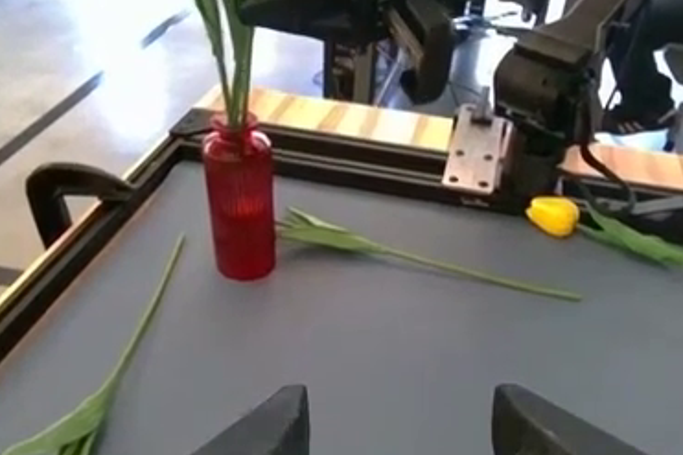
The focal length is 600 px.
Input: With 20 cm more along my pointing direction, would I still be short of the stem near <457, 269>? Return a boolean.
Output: True
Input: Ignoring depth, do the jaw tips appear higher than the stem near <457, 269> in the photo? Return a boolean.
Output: False.
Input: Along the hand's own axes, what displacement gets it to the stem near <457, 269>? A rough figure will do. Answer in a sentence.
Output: The gripper should go 8 cm right, 9 cm down and 40 cm forward.
